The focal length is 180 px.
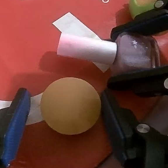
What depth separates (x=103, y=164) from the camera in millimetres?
112

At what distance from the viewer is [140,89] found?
0.112 meters

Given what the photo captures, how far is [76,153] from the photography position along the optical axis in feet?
0.376

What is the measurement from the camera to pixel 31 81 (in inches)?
5.18

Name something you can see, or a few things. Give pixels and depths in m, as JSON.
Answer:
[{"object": "orange egg-shaped sponge", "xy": [70, 109], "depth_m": 0.105}]

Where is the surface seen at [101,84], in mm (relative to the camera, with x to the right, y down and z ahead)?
(13, 0, 136)

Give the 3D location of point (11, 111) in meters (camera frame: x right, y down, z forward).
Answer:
(-0.039, 0.016, 0.093)

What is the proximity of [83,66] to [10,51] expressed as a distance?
61 mm

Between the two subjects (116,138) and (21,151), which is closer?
(116,138)

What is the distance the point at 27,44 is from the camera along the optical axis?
142 mm

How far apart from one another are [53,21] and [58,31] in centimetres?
1.3

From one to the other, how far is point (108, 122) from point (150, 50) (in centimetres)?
6.4

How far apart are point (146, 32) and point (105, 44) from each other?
0.035 meters

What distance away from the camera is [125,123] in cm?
8.6

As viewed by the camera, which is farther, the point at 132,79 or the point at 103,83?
the point at 103,83

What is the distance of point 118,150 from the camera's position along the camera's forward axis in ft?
0.263

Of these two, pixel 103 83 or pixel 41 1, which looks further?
pixel 41 1

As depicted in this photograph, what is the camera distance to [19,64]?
0.135 m
